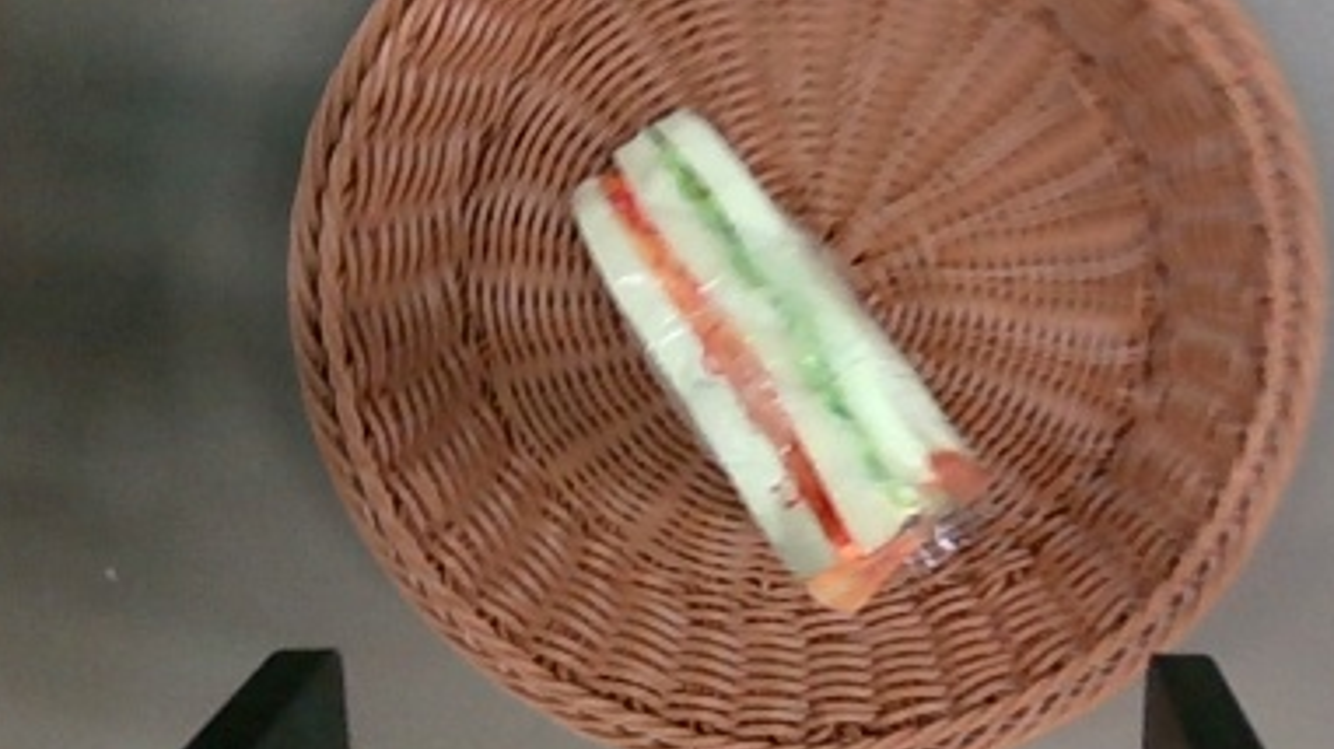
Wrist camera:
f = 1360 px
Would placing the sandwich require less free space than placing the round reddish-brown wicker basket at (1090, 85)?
yes
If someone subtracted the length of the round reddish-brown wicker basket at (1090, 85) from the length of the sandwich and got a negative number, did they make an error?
no
